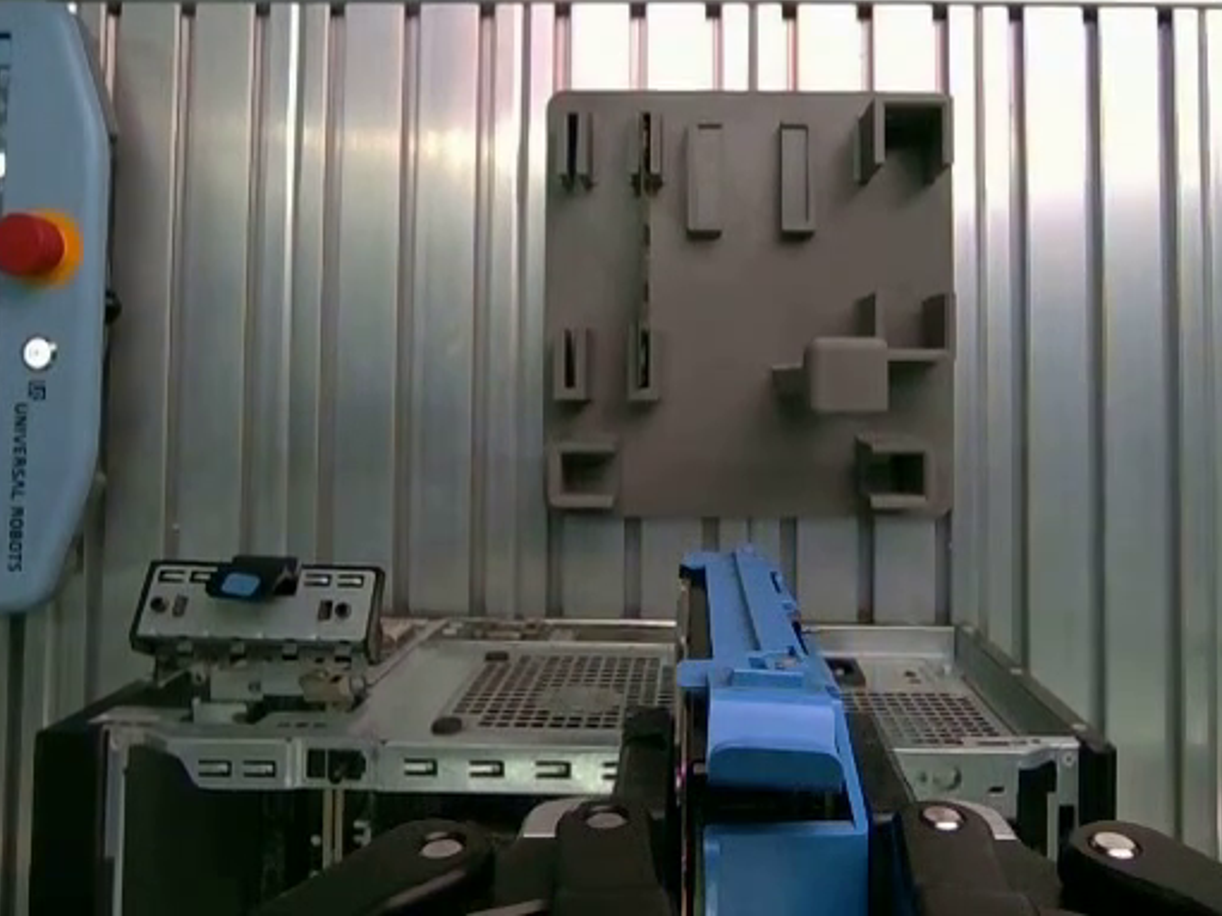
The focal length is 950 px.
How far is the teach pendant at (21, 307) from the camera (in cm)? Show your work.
Physical size ≈ 29.3 cm
Opposite edges: (21, 1), (21, 611)
Size in pixels = 611 − 1 = 610 px
Distance = focal length × physical size / size in pixels = 950 × 29.3 / 610 = 45.6 cm
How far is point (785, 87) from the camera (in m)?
0.49
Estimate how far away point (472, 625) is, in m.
0.46
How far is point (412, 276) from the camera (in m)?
0.49
